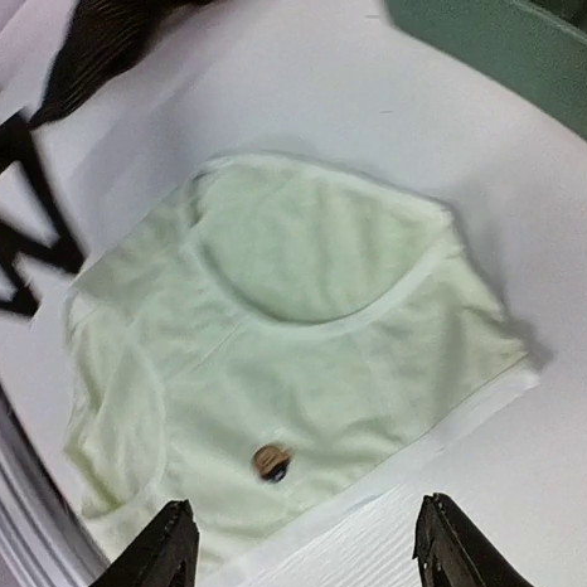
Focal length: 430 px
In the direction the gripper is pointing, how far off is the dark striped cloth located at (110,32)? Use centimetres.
26.4
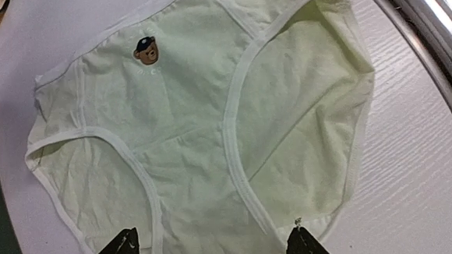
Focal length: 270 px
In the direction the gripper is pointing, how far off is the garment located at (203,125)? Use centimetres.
9.3
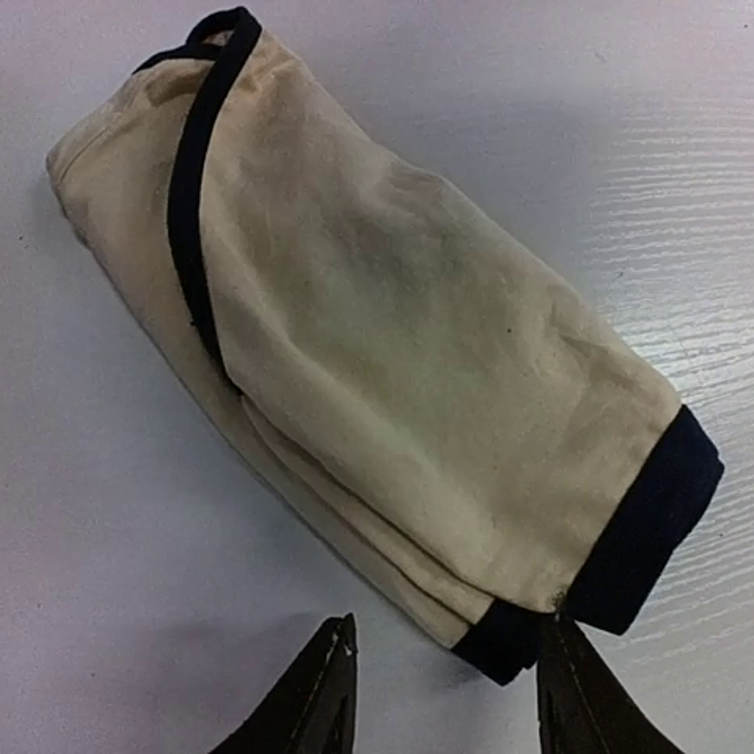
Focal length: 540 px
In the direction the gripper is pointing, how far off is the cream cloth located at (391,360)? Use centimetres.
4.8
